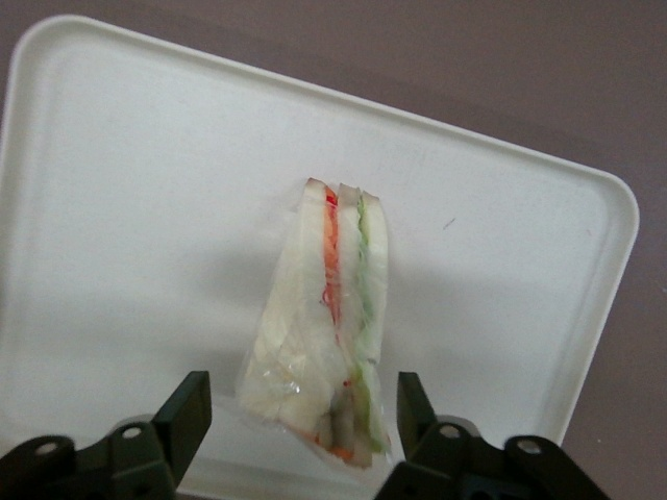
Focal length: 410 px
please estimate depth for the sandwich located at column 328, row 324
(Unit: inches) 8.2 in.
Estimate the distance between the camera and the spot at column 65, row 280. (Unit: inches) 9.5 in.
Can you tell how far the spot at column 69, row 440 is from the camera, in inches? 4.1 in.
